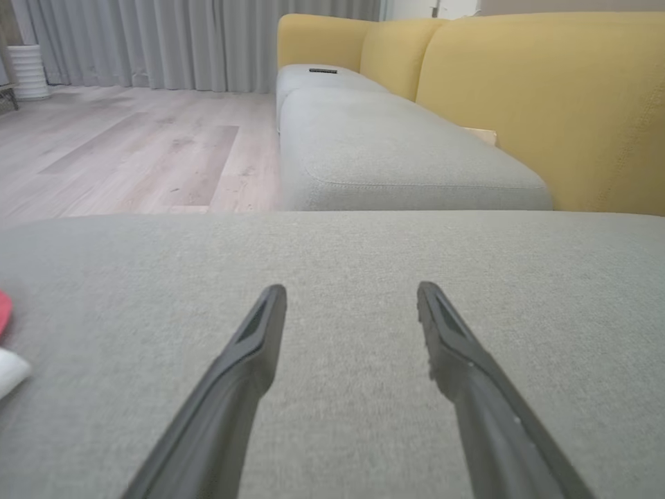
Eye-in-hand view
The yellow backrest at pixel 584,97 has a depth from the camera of 0.68m.
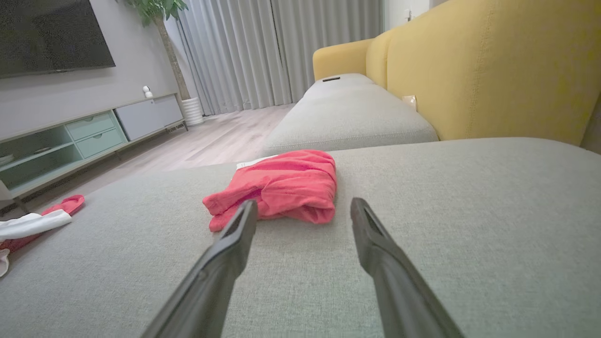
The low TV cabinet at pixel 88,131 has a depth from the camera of 1.89m.
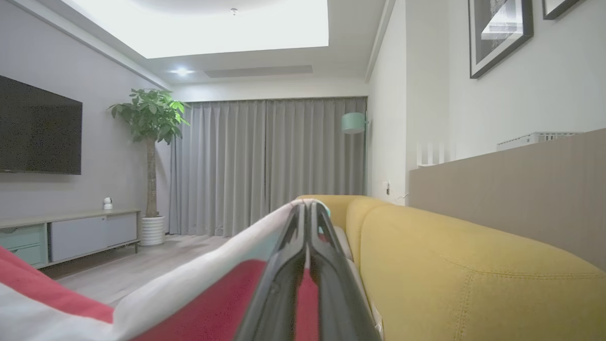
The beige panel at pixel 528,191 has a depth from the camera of 0.61m.
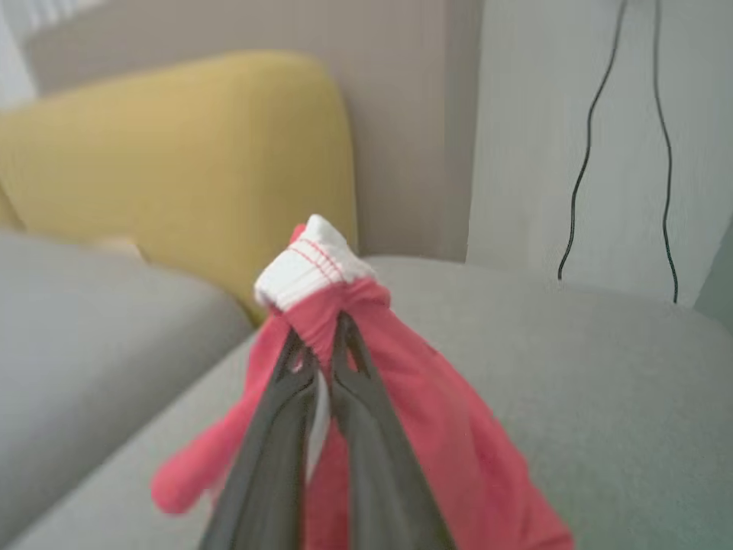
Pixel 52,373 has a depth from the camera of 0.43m.
